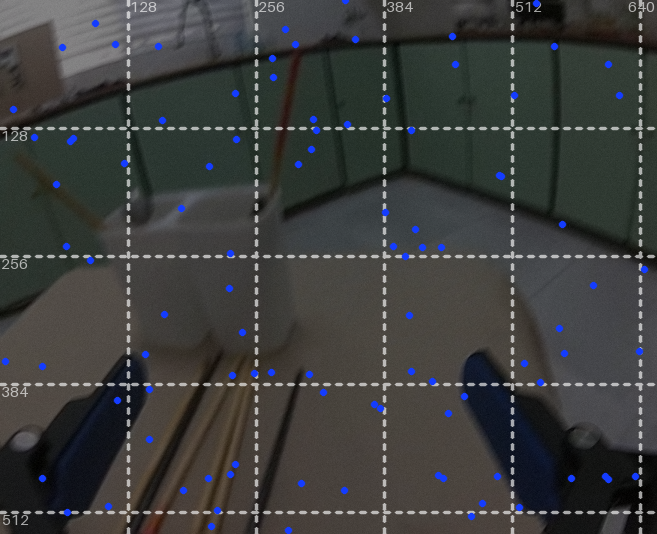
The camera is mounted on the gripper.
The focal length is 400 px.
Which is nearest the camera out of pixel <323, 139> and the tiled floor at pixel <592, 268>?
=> tiled floor at pixel <592, 268>
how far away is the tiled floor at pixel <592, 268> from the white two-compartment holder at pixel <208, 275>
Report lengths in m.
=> 1.34
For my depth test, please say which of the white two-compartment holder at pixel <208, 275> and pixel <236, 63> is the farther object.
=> pixel <236, 63>
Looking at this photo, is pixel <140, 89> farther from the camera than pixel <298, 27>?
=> no
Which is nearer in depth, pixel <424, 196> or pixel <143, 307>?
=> pixel <143, 307>
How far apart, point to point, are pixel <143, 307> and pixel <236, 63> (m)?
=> 1.45
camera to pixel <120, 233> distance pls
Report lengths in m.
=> 0.26
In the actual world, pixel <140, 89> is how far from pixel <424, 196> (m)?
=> 1.39
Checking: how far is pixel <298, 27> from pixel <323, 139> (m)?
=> 0.86
